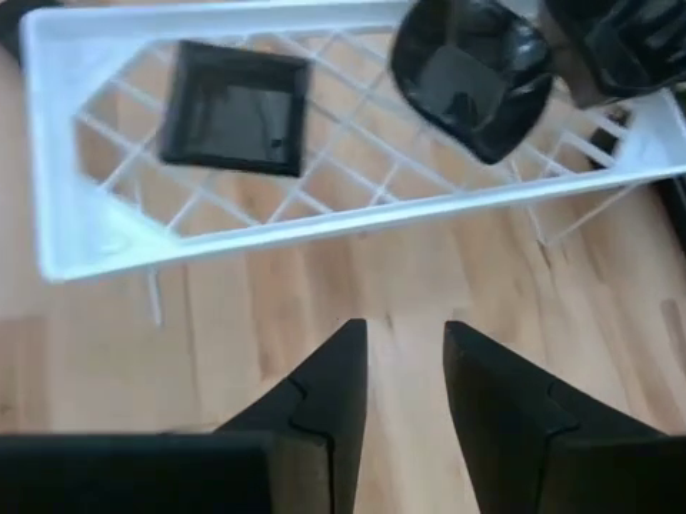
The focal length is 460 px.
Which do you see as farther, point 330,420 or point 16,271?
point 16,271

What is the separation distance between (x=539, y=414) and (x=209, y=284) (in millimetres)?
315

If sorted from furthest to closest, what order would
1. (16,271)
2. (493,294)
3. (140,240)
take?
(493,294)
(16,271)
(140,240)

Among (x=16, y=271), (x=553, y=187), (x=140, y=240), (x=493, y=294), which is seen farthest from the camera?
(x=493, y=294)

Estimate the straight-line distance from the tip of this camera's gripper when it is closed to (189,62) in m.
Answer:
0.171

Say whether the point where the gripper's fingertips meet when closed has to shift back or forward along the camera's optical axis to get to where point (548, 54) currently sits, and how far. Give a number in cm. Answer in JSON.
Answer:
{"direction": "forward", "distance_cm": 10.2}

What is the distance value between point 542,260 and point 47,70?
1.231 ft

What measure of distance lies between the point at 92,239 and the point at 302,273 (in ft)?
0.598

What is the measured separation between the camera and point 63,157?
8.17 inches

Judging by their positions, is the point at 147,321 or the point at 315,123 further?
the point at 315,123

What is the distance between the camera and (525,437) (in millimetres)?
63

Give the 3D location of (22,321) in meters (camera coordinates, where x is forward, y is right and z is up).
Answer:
(0.323, -0.218, -0.044)

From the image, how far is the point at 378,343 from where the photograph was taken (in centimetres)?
35.7

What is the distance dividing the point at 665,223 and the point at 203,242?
44.8 centimetres

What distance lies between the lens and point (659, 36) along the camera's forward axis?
0.252 meters

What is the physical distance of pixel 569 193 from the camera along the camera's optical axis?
0.248 meters

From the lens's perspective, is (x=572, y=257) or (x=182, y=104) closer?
(x=182, y=104)

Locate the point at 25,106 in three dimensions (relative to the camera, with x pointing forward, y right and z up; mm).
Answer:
(371, -248, 118)

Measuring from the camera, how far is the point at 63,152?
0.685 feet

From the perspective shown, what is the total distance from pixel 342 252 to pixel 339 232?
0.572 feet

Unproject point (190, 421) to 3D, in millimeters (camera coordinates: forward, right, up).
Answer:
(320, -104, -113)

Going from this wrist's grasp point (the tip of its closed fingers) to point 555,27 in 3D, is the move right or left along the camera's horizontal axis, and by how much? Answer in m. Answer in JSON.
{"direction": "right", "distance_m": 0.099}

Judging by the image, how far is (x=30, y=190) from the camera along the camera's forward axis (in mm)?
351

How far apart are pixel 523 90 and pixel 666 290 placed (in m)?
0.318

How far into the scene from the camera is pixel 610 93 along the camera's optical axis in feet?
0.756

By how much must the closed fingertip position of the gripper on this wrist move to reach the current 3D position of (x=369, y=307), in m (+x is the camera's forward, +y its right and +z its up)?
(0.256, 0.005, -0.021)

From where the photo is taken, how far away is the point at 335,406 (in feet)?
0.213
